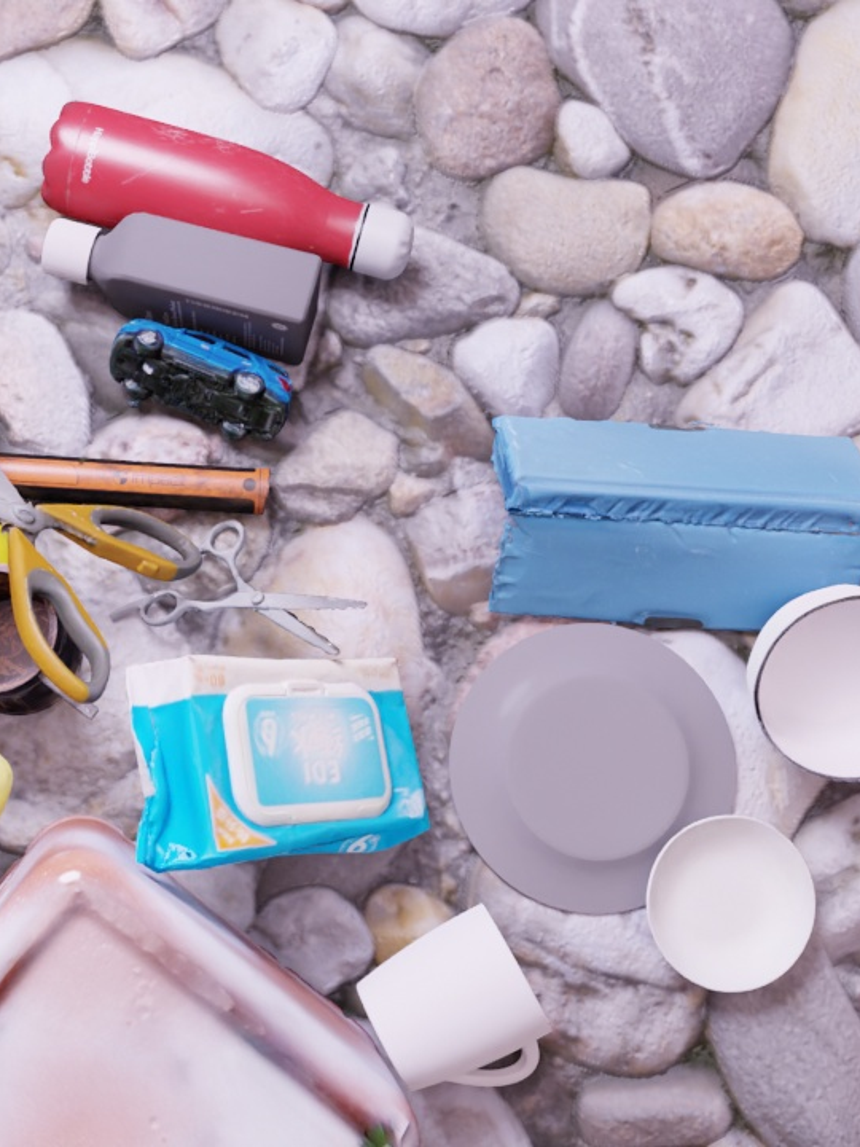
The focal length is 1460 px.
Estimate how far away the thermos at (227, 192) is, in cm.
94.0
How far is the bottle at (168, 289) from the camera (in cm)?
92.5
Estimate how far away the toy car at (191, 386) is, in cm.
93.1
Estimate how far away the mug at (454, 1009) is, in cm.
85.4
